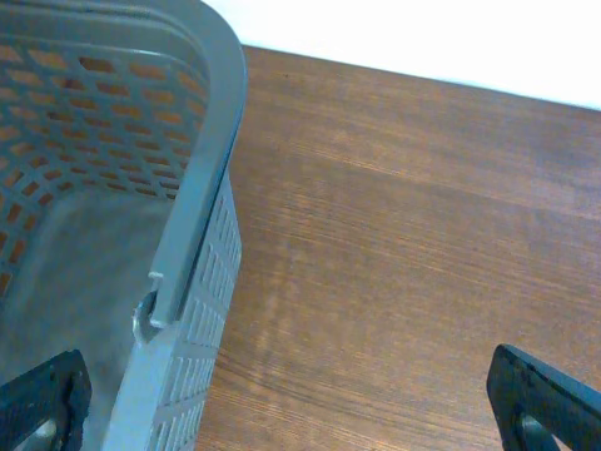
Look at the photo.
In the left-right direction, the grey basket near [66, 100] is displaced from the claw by 17.7 centimeters left.
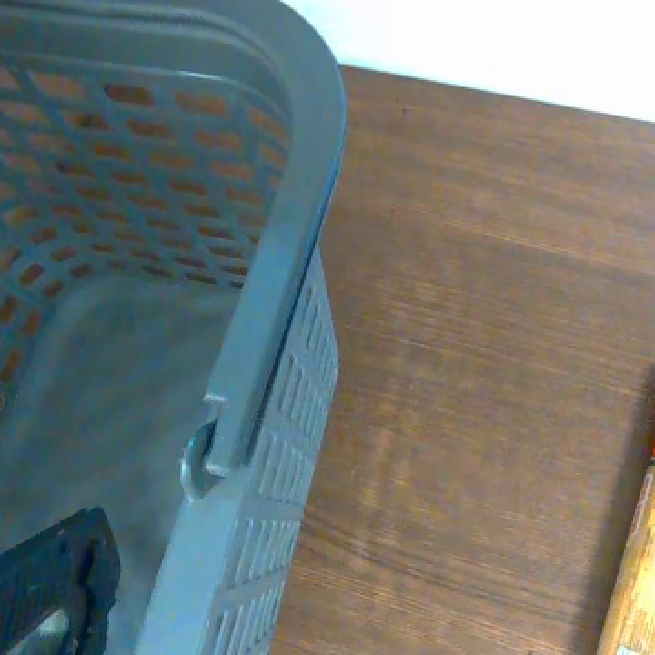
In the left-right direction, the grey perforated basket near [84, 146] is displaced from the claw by 17.7 centimeters left.
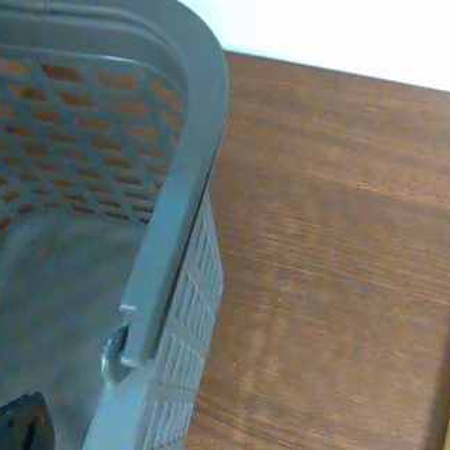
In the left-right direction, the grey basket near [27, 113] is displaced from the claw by 17.4 centimeters left.
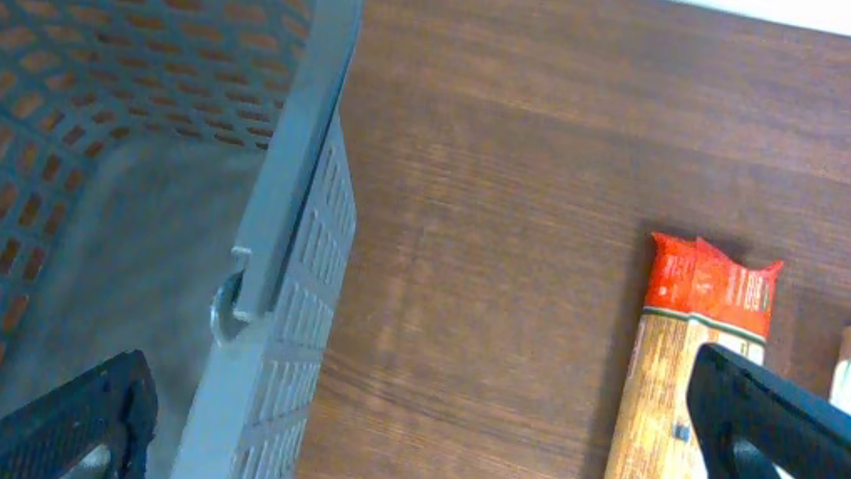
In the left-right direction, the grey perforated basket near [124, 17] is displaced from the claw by 17.3 centimeters left.
